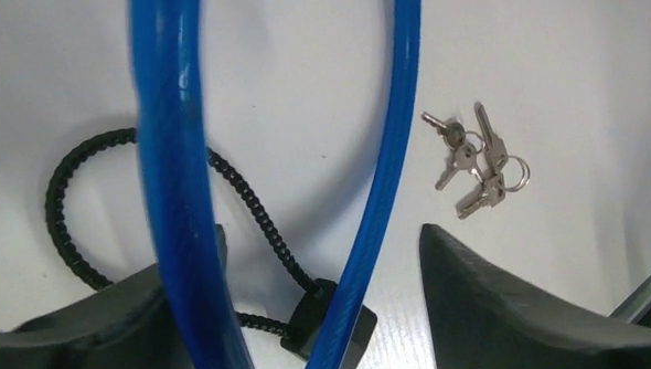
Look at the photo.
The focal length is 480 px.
Question: Order the spot at [22, 271] and the spot at [556, 141] by distance to the camera: which is closest?
Answer: spot at [22, 271]

Question: How far off is the spot at [488, 95] from the spot at [84, 81], in centimeters?
Answer: 21.0

Question: From the camera's viewpoint, is the spot at [488, 95] closer in than the spot at [243, 164]?
Answer: no

Question: Of the spot at [635, 312] and the spot at [84, 81], which one is farther from the camera?
Answer: spot at [635, 312]

Question: Is the spot at [503, 229] in excess of 60 cm from the lens?
Answer: no

Question: Report the point-to-point distance between the spot at [556, 141] and the spot at [22, 271]. Answer in centimeters.
Answer: 30.7

